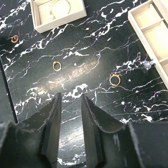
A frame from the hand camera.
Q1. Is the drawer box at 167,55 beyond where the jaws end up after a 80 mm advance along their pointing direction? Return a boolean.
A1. true

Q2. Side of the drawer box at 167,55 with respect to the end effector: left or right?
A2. right

